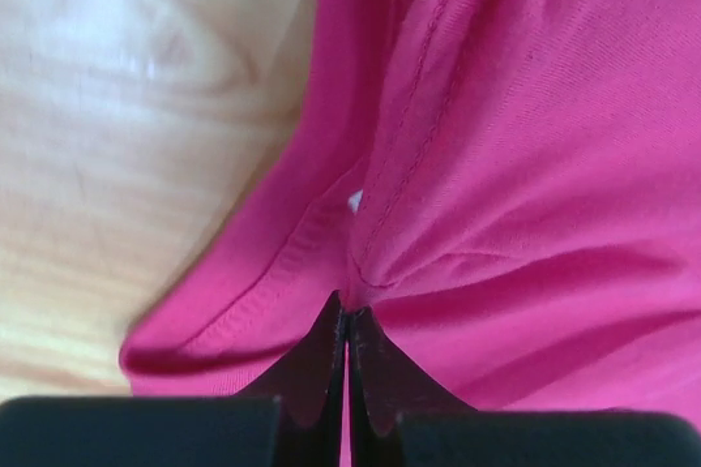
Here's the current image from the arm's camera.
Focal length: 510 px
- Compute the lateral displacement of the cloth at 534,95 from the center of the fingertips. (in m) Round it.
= 0.05 to the right
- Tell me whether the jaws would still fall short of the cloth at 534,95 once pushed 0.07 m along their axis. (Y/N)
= N
